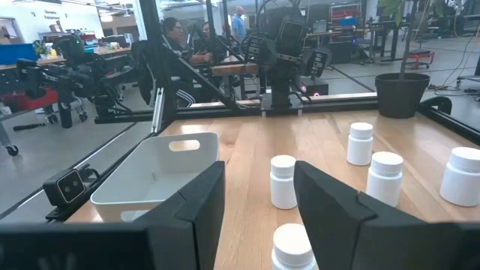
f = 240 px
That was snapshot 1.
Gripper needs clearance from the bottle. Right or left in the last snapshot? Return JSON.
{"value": "left"}
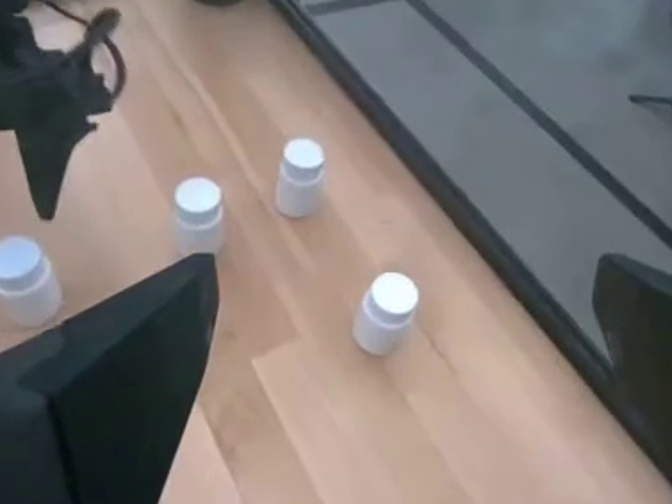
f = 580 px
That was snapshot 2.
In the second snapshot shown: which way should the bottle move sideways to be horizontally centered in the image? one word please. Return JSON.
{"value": "right"}
